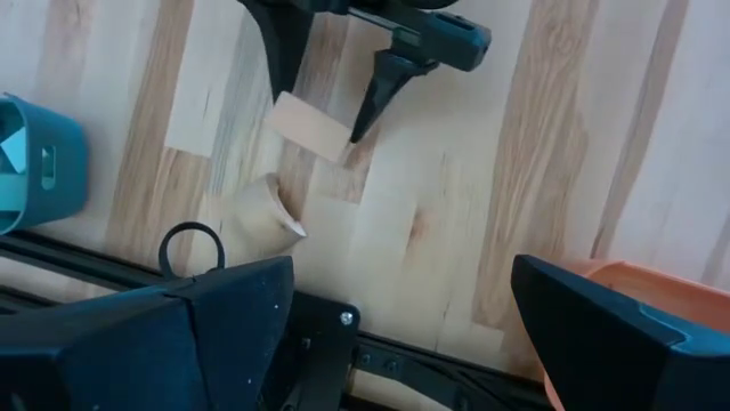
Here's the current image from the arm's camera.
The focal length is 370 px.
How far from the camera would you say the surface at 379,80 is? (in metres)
0.239 m
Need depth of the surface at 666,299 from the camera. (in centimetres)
27.1 cm
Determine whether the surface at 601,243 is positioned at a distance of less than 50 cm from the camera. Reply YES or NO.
YES
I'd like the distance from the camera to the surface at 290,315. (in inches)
11.1 in
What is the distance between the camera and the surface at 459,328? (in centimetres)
29.1 cm
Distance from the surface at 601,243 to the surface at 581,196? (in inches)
1.5 in
